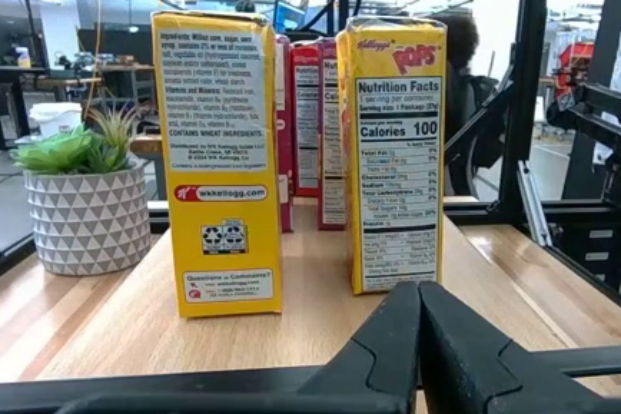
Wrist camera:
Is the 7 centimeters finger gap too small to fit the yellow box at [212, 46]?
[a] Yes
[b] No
b
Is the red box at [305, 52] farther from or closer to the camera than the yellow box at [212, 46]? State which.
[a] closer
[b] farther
b
